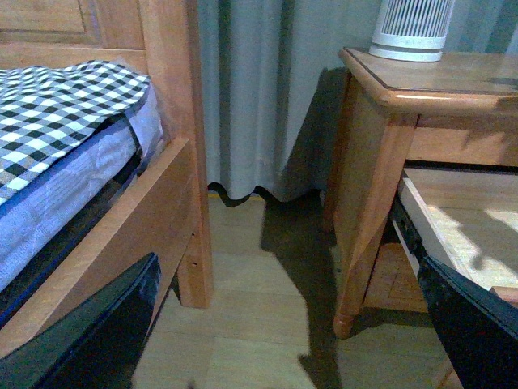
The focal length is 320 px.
The distance separating the checked cover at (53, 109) from the fingertips is 27.8 cm.
For the fingers to line up with the drawer at (463, 212), the hand should shift 27.3 cm to the right.
The along-axis distance from the fingertips to the drawer at (463, 212) works out to 29.5 cm.
